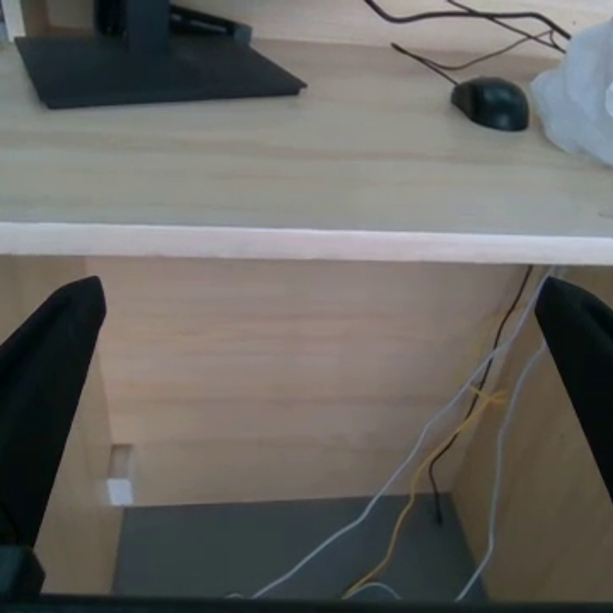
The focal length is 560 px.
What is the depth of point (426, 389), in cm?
106.5
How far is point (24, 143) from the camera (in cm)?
36.4
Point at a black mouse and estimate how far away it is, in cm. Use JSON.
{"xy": [491, 99], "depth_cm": 47.4}
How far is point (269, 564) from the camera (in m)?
1.130
